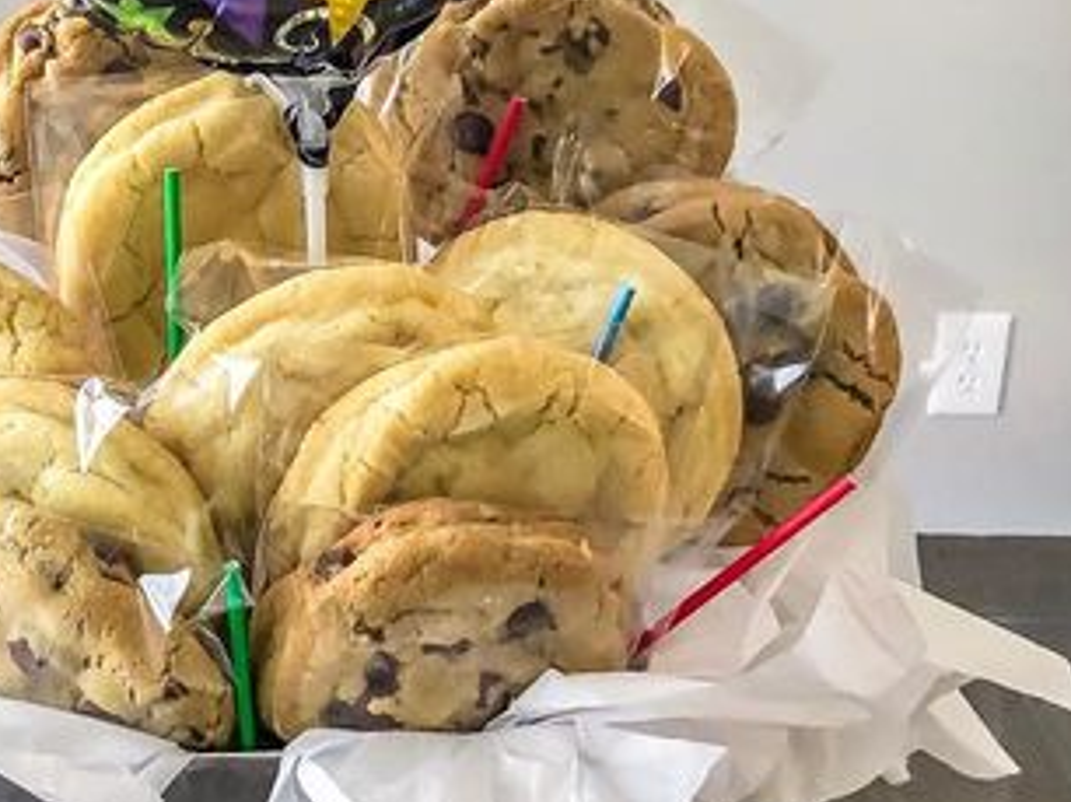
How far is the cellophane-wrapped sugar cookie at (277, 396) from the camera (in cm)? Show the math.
Edges: (220, 536), (462, 294)
Real size: about 10.4 cm
Size in pixels = sqrt((462 - 220)^2 + (536 - 294)^2) = 342 px
Focal length: about 2130 px
Depth = focal length * real size / size in pixels = 2130 * 10.4 / 342 = 64.8 cm
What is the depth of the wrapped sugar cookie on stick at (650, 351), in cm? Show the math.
Edges: (466, 231), (708, 518)
Real size: about 12.3 cm
Size in pixels = sqrt((708 - 466)^2 + (518 - 231)^2) = 375 px
Depth = focal length * real size / size in pixels = 2130 * 12.3 / 375 = 69.9 cm
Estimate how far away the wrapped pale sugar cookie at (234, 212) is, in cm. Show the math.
Edges: (57, 291), (385, 133)
Real size: about 13.2 cm
Size in pixels = sqrt((385 - 57)^2 + (291 - 133)^2) = 364 px
Depth = focal length * real size / size in pixels = 2130 * 13.2 / 364 = 77.2 cm
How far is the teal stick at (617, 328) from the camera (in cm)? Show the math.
Edges: (631, 282), (598, 362)
Real size: about 2.8 cm
Size in pixels = sqrt((631 - 598)^2 + (362 - 282)^2) = 87 px
Depth = focal length * real size / size in pixels = 2130 * 2.8 / 87 = 68.6 cm
